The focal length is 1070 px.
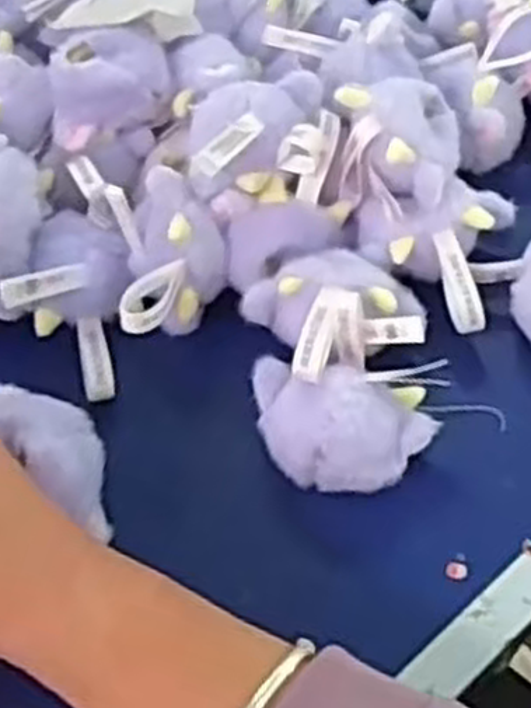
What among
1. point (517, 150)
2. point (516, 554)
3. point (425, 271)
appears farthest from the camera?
point (517, 150)

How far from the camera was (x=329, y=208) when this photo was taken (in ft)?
1.60

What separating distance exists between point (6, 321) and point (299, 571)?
0.581 ft

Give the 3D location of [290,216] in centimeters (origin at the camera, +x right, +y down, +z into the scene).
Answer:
(1.1, -6.2, 47.8)

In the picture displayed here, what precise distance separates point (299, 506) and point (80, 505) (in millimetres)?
88

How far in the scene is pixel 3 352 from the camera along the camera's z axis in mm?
505

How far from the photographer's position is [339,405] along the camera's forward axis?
431 mm

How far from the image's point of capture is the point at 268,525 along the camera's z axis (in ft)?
1.50

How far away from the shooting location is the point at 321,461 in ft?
1.42

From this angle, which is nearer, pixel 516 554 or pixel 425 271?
pixel 516 554

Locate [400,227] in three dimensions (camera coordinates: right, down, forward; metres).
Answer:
(0.059, -0.056, 0.467)

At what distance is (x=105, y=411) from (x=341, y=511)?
113 millimetres

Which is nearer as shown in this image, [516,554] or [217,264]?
[516,554]

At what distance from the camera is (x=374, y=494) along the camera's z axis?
1.475 ft

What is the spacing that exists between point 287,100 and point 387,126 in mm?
50

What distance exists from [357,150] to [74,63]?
138 millimetres

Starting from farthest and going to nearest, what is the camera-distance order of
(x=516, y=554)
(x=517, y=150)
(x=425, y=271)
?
(x=517, y=150)
(x=425, y=271)
(x=516, y=554)

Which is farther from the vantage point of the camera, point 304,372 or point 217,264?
point 217,264

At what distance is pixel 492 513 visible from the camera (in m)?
0.44

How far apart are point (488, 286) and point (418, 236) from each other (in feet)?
0.14

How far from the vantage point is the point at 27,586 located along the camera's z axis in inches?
14.23

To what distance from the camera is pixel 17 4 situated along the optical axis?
0.56 meters

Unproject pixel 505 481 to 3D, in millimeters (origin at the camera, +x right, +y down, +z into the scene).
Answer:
(98, 51, 446)
